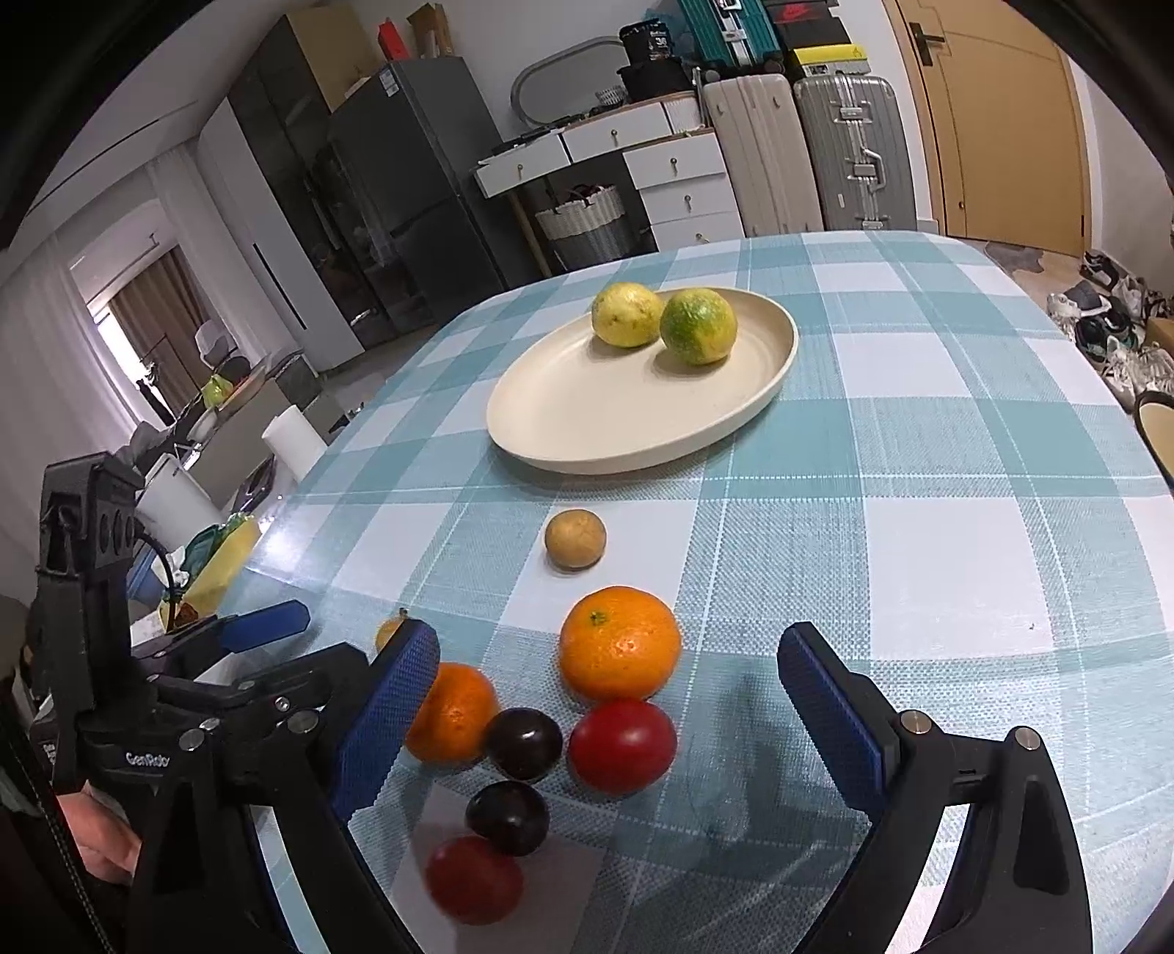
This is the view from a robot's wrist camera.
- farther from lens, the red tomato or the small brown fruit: The small brown fruit.
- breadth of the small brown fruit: 27 mm.
